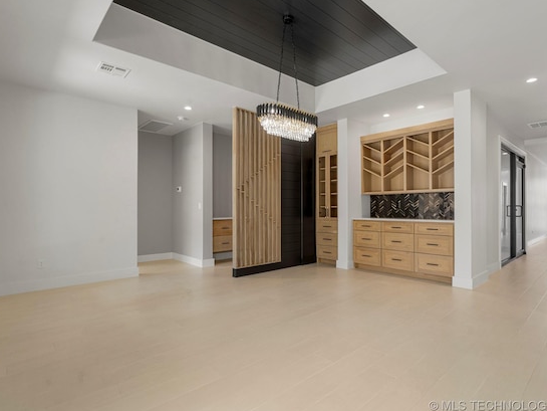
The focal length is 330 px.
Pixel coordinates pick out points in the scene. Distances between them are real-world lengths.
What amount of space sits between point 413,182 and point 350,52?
2.64 m

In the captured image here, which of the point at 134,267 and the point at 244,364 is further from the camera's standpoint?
the point at 134,267

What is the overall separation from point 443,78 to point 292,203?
11.0 feet

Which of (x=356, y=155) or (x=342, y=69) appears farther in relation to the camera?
(x=356, y=155)

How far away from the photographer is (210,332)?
3.08m

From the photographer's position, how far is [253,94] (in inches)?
192

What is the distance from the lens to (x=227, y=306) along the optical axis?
3.86m

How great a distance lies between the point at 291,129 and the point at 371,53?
156 cm

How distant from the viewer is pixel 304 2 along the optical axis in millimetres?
3326

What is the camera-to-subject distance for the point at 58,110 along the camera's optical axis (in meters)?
4.95

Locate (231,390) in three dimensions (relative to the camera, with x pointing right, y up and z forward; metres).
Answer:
(-0.27, -1.18, 2.11)

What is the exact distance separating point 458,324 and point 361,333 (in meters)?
1.02

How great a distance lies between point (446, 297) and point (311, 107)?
366 centimetres

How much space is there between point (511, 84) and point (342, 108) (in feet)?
7.73

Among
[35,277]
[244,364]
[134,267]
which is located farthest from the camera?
[134,267]

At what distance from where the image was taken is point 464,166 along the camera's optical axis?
14.9ft

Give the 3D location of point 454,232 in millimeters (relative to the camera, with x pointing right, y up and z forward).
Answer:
(2665, -399, 4663)

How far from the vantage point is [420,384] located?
209 centimetres

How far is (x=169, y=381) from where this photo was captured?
2.24 m

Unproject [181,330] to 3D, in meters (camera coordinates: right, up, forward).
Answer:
(-0.87, -1.18, 3.15)

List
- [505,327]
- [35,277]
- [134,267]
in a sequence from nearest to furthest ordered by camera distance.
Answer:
[505,327] < [35,277] < [134,267]

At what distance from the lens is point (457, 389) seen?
79.2 inches

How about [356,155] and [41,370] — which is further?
[356,155]
